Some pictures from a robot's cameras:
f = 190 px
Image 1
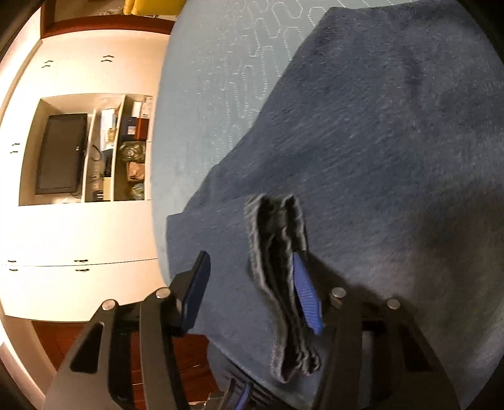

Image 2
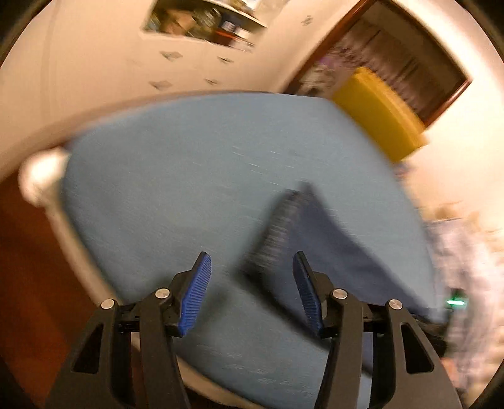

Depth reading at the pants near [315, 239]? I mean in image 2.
9.9 inches

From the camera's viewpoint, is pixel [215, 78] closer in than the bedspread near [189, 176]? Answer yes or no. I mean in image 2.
No

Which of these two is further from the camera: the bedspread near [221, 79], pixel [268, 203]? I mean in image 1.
The bedspread near [221, 79]

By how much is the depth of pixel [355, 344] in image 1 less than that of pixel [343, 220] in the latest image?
10.9 inches

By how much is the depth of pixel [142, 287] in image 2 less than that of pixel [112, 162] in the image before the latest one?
45.3 inches

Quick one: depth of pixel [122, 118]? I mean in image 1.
51.5 inches

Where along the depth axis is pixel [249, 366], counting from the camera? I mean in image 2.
5.0 inches

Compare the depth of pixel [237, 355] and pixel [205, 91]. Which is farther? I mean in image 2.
Pixel [205, 91]

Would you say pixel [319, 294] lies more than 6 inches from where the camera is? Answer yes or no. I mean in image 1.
No

